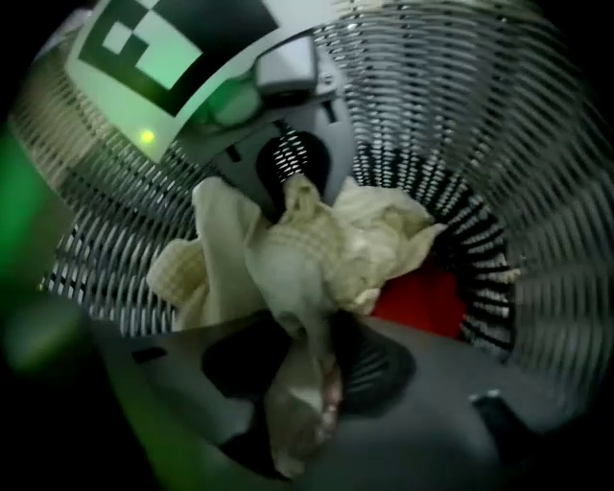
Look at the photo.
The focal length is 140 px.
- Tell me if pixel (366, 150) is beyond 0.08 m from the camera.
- yes
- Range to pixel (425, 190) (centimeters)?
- 16.3 cm
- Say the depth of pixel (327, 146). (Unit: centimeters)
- 9.4 cm
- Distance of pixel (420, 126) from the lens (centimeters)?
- 10.3 cm
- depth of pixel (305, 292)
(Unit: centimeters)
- 9.0 cm
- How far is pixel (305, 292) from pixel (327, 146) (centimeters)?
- 10.4 cm
